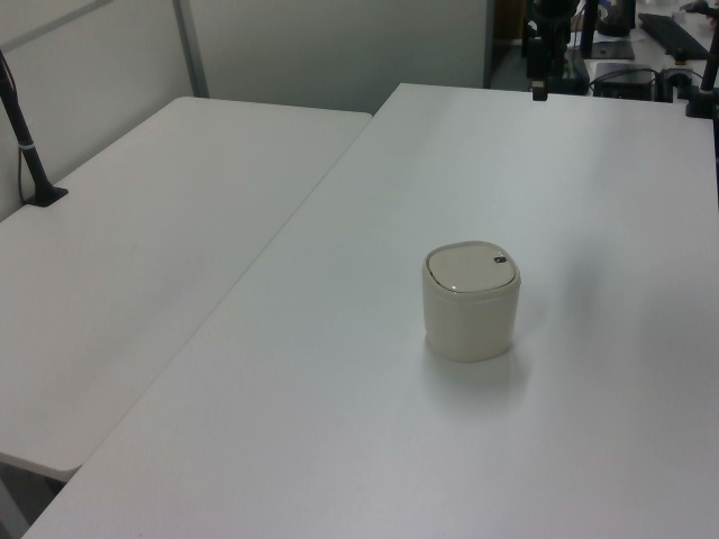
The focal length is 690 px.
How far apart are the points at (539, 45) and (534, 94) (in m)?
0.084
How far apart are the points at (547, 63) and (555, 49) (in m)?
0.023
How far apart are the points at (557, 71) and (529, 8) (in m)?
0.148
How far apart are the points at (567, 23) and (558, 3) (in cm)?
10.8
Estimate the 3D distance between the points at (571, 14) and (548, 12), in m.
0.035
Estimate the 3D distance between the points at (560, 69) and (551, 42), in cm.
10.6
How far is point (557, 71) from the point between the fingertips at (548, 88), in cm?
4.5
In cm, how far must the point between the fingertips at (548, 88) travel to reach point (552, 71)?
4.5
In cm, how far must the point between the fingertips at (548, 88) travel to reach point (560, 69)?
4.6
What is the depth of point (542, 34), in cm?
100.5
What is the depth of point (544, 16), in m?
0.986
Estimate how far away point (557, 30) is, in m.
1.030
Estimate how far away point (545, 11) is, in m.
0.982
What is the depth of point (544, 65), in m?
0.998
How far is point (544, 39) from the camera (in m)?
0.980
